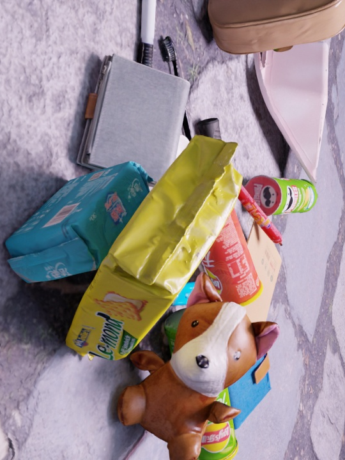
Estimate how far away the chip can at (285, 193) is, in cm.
109.1
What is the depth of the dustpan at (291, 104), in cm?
112.9
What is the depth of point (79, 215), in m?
0.520
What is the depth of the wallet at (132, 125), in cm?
63.6
